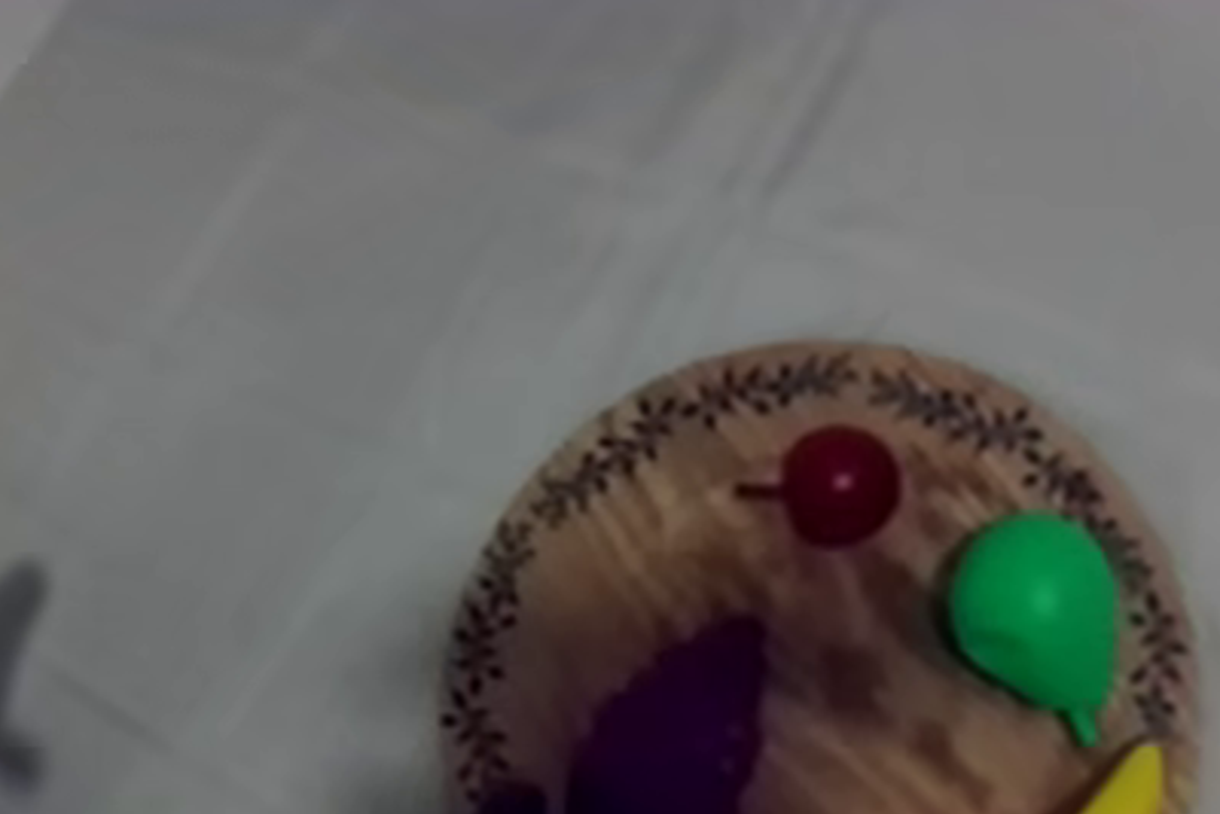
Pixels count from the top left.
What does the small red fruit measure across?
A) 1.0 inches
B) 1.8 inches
B)
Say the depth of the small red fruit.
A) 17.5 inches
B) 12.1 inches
A)
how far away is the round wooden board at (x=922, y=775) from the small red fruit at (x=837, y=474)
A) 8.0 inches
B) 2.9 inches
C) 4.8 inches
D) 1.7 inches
C)
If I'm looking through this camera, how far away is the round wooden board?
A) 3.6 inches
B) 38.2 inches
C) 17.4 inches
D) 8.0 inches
C)
